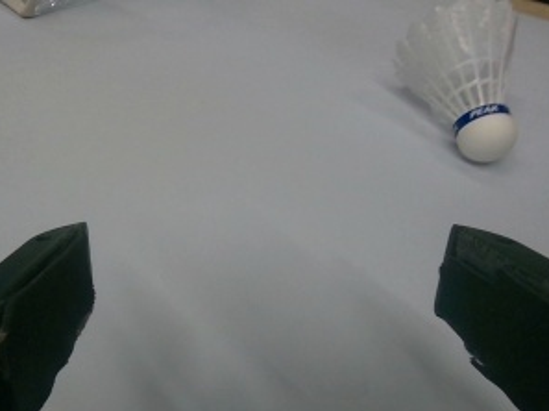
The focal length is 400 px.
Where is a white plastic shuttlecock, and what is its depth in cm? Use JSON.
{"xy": [455, 47], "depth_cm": 20.7}
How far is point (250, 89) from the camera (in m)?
0.257
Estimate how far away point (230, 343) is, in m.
0.147
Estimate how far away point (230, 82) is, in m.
0.263
